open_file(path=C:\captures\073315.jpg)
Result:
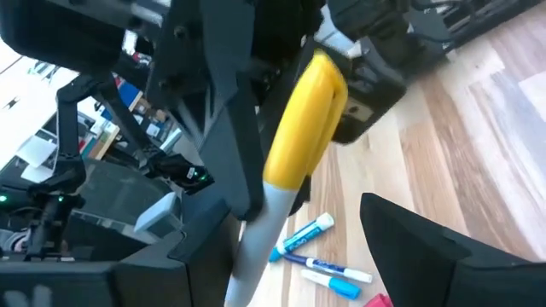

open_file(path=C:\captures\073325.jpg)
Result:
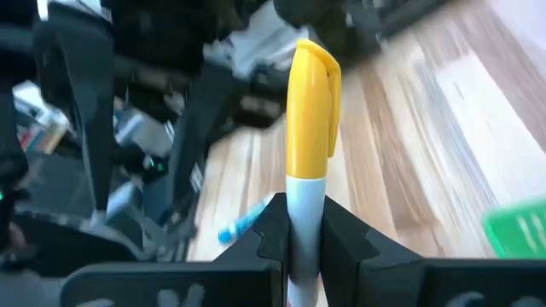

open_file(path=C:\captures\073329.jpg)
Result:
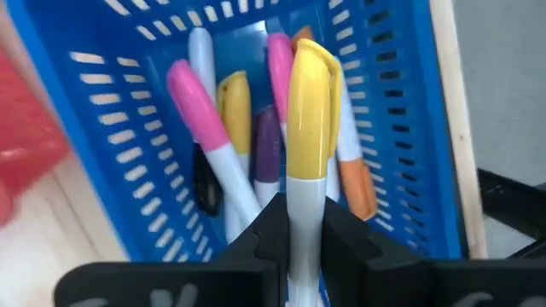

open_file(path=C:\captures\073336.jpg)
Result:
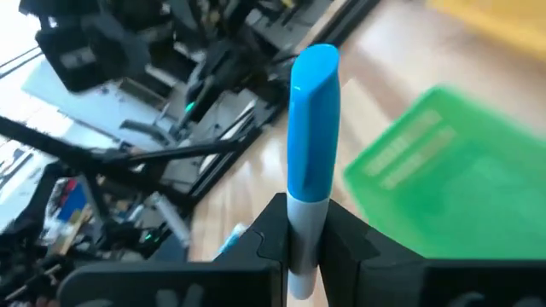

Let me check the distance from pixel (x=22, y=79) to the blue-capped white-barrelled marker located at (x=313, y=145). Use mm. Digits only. 4580
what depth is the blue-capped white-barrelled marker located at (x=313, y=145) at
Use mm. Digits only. 65
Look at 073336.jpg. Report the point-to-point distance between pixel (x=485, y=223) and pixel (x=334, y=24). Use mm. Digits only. 442
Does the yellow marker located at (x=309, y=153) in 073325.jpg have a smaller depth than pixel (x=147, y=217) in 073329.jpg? Yep
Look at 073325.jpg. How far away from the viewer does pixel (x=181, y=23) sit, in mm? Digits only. 150
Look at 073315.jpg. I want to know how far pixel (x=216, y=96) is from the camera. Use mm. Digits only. 96
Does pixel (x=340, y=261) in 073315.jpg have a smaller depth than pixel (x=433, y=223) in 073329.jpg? Nope
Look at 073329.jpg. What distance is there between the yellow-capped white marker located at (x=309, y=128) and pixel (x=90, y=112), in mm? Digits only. 69
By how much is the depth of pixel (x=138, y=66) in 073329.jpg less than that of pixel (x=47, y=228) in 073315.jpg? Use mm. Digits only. 422
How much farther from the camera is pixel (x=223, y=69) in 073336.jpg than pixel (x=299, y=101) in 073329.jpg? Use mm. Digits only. 424
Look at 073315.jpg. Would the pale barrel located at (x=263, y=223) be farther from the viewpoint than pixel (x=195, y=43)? Nope
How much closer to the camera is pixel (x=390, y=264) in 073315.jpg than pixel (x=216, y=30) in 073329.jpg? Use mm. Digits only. 42
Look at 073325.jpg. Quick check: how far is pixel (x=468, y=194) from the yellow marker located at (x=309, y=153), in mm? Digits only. 241
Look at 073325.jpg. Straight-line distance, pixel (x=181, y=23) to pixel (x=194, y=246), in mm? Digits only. 423
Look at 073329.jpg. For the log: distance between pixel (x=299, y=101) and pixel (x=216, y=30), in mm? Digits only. 75
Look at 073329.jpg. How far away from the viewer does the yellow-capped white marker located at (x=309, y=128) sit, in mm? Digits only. 75
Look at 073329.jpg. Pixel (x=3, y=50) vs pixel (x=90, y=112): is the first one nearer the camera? Nope
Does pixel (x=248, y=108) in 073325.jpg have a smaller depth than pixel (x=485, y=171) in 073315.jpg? Yep
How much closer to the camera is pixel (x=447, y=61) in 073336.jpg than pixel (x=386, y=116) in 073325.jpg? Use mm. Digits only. 51
